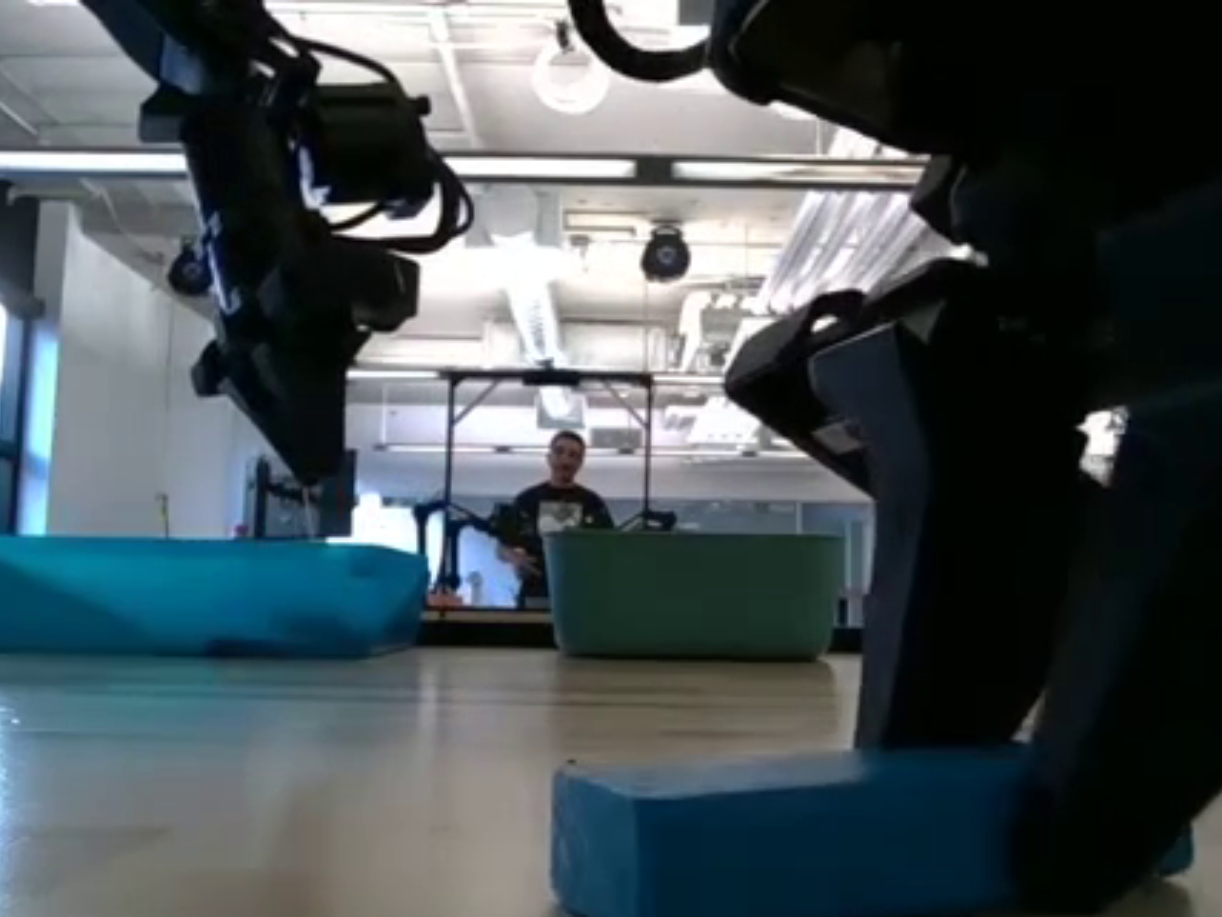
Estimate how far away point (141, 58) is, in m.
0.52
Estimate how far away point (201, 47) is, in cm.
49.2
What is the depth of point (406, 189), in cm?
56.6
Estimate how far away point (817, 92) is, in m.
0.15
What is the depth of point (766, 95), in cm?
14.5
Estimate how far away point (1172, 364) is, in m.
0.11
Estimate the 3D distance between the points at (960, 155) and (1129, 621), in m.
0.09
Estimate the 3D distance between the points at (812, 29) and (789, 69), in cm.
1.0
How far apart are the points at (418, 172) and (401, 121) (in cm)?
3.0
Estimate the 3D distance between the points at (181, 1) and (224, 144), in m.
0.07
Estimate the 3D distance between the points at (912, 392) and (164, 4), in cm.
49.8
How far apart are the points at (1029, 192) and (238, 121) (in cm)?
47.0
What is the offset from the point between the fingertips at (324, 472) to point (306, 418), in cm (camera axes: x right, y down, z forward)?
0.0, -2.8, -2.9
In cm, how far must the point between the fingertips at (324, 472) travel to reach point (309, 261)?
13.3
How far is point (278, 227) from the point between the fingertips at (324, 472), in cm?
13.6
